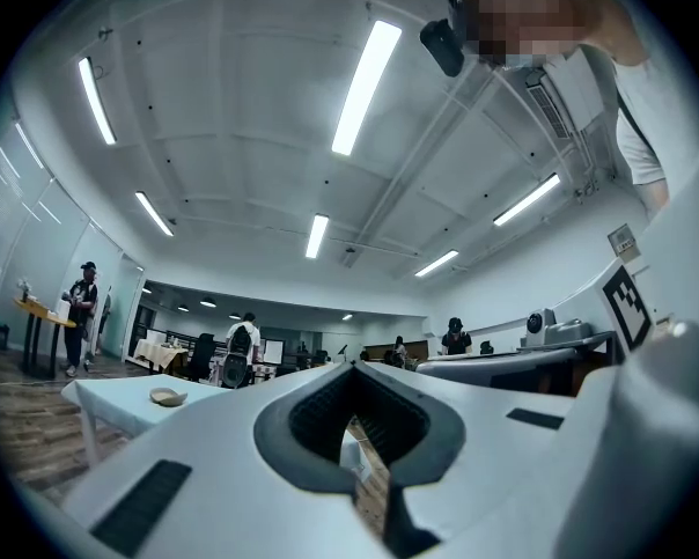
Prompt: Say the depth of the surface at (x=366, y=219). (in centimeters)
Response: 343.2

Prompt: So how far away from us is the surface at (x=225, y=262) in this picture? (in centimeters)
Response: 383.2

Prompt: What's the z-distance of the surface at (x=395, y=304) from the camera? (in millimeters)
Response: 4964

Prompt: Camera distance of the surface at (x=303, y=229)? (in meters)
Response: 3.831

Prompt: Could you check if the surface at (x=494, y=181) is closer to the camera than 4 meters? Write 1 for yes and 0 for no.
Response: 1

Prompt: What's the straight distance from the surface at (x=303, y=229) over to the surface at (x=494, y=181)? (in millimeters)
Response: 3826

